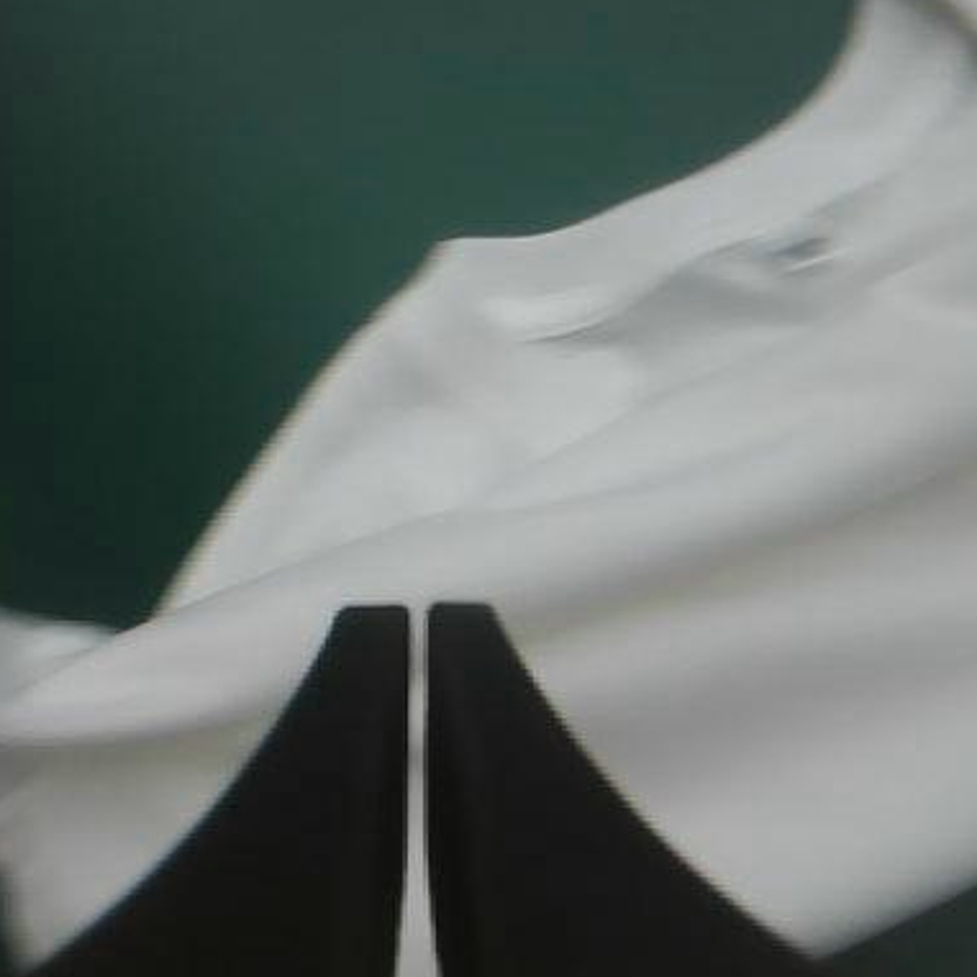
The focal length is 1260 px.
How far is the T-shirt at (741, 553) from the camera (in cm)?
29.0
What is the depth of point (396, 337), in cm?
33.0
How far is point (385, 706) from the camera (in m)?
0.096
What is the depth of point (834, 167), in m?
0.298
